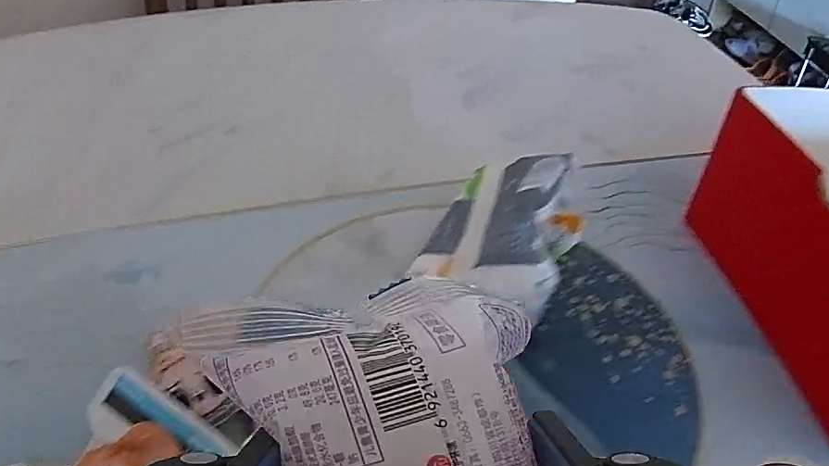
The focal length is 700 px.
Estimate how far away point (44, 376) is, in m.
0.318
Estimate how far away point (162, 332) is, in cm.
31.7
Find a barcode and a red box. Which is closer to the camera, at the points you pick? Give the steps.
Barcode: pixel (393, 384), depth ≈ 13.2 cm
Red box: pixel (810, 179), depth ≈ 34.0 cm
Compare the depths: 13.2 < 34.0
Answer: barcode
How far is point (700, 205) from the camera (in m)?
0.439
